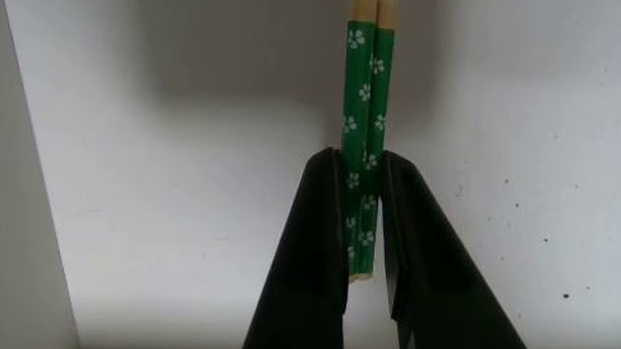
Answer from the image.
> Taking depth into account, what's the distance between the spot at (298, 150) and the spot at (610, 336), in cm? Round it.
17
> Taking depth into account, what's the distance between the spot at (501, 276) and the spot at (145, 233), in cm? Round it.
15
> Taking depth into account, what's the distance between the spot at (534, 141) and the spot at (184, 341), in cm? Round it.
17
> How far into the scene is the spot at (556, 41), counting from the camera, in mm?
134
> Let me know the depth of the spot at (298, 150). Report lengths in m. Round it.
0.15
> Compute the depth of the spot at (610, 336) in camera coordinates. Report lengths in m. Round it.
0.19
